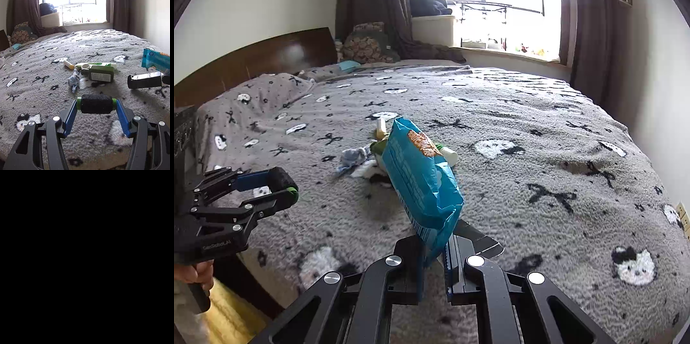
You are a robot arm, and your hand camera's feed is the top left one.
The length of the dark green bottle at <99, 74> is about 10.7 cm.
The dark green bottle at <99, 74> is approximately 4.8 cm in width.
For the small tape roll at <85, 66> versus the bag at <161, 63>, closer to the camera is the bag.
